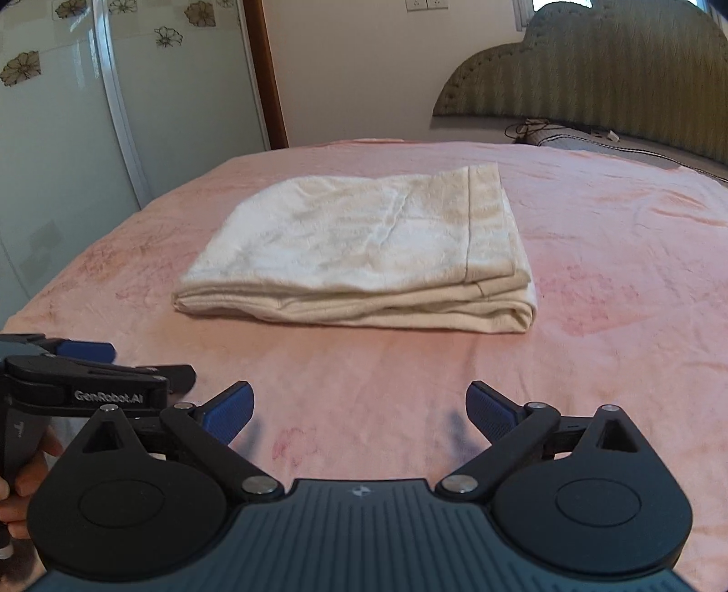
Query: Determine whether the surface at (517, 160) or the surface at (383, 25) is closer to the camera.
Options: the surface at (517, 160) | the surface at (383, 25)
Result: the surface at (517, 160)
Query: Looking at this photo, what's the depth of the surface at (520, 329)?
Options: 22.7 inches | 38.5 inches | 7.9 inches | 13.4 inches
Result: 7.9 inches
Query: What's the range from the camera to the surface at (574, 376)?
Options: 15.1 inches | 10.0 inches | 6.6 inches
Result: 6.6 inches
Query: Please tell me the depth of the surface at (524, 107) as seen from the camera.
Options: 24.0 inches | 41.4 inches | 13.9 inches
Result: 41.4 inches
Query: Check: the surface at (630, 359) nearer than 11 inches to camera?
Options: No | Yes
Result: Yes
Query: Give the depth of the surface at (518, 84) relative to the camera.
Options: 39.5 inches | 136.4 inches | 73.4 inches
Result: 39.5 inches
